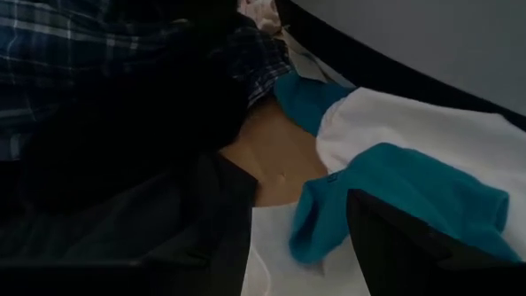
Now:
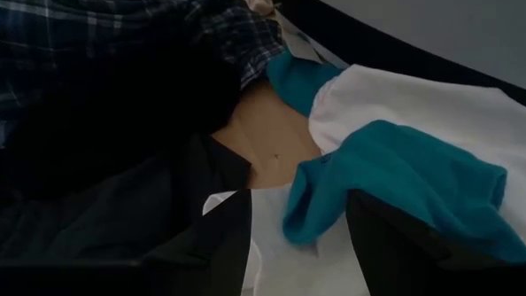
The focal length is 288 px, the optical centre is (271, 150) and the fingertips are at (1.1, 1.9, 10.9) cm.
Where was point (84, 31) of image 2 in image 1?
[102, 52]
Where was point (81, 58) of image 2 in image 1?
[96, 76]
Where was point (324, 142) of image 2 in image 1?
[331, 161]
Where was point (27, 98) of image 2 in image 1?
[42, 113]
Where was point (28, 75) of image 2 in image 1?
[44, 92]
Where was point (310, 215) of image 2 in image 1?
[316, 235]
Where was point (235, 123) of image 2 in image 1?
[243, 141]
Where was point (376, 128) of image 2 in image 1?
[381, 150]
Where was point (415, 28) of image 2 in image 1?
[420, 55]
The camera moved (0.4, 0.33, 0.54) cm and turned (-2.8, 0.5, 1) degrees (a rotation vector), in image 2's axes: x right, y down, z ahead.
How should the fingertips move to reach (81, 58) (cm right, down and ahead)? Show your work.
Match in image 1: (96, 76)
Lens distortion: small
Without the rotation = (96, 76) rotated by (2.8, -0.5, -1) degrees = (89, 64)
Shift in x = 89 - 81 = 8 px, too small to triangulate
Depth: about 23.7 cm
Right of the camera: about -15.9 cm
Down from the camera: about -7.7 cm
Offset = (right, down, depth) - fingertips = (-15.9, -7.7, 23.7) - (1.1, 1.9, 10.9) = (-17.0, -9.6, 12.8) cm
Between the fingers? no
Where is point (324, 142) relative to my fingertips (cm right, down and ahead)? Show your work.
Match in image 1: (331, 161)
Lens distortion: small
Without the rotation = (331, 161) rotated by (2.8, -0.5, -1) degrees = (328, 146)
Shift in x = 328 - 324 = 4 px, too small to triangulate
Depth: about 22.2 cm
Right of the camera = (x - centre x) * depth / focal length = (324 - 271) * 22.2 / 288 = 4.1 cm
Down from the camera = (y - centre y) * depth / focal length = (142 - 150) * 22.2 / 288 = -0.6 cm
Offset = (right, down, depth) - fingertips = (4.1, -0.6, 22.2) - (1.1, 1.9, 10.9) = (3.0, -2.5, 11.3) cm
Between the fingers? no
